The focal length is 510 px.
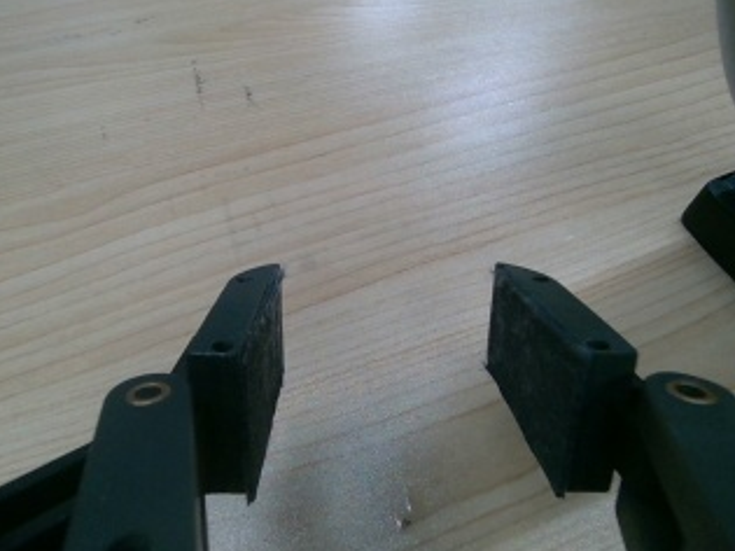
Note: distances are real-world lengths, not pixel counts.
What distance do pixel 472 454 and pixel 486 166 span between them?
0.355 feet

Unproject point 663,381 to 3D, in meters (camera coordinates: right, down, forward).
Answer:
(0.040, 0.014, 0.071)

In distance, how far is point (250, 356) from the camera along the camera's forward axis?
0.077m

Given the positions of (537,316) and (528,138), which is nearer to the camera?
(537,316)

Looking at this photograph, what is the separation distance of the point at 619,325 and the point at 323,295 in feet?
0.285

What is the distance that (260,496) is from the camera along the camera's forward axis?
121 mm

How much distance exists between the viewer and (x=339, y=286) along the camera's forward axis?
15.9cm

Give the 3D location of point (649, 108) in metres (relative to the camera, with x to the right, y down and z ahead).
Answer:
(0.115, -0.068, 0.212)

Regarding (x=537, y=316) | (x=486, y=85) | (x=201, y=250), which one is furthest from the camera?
(x=486, y=85)

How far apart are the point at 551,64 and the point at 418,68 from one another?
0.196 ft

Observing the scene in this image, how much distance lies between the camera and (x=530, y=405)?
90mm

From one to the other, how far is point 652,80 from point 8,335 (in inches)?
10.44

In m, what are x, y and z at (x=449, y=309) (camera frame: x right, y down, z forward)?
(0.024, 0.010, 0.153)

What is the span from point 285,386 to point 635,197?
13.6 centimetres

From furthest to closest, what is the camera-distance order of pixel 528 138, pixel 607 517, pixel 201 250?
pixel 528 138
pixel 201 250
pixel 607 517

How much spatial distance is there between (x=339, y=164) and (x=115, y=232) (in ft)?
0.279

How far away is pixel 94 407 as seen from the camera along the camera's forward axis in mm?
134

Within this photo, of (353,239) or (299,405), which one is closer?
(299,405)

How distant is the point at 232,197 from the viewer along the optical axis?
18.3 centimetres

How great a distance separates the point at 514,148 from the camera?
0.198 meters

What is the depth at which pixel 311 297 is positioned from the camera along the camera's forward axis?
15.6 centimetres

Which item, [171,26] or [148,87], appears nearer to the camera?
[148,87]

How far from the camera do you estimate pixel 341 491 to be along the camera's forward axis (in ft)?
0.402
